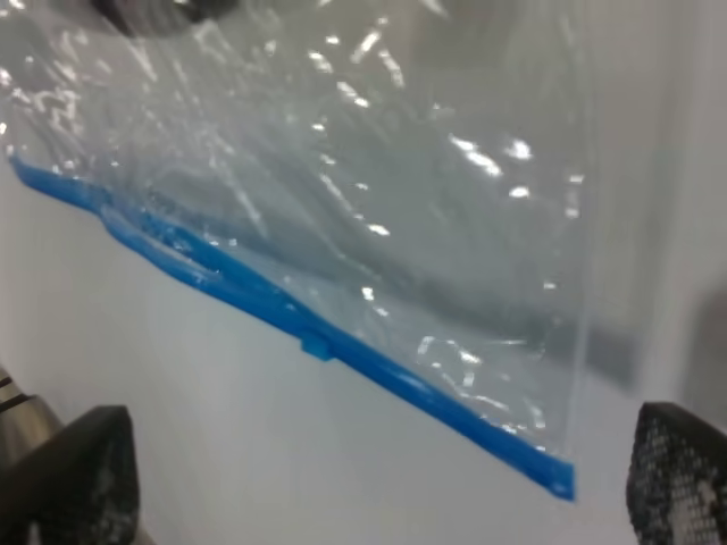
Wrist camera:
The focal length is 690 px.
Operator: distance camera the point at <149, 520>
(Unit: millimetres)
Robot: approximately 397 mm
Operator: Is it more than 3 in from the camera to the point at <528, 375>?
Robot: yes
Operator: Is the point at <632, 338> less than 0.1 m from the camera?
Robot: no
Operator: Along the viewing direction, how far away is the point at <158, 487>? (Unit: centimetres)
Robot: approximately 37.4 cm
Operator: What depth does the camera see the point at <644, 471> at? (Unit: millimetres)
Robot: approximately 115 mm
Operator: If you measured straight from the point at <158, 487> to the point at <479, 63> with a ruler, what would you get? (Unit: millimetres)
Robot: approximately 307 mm
